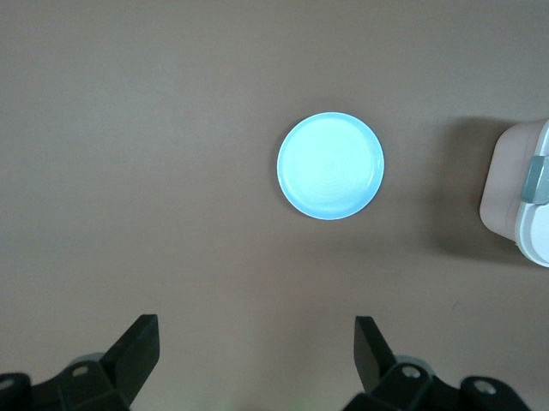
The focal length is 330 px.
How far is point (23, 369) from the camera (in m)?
0.646
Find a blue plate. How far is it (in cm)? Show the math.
Pixel: (330, 164)
Endpoints: (330, 112), (330, 219)
Span in pixels = 219 - 112 = 107 px
Actual span: about 18.4 cm
Depth = focal length * actual span / span in pixels = 330 * 18.4 / 107 = 56.7 cm
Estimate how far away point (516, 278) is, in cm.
63.4
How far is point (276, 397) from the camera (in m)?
0.666
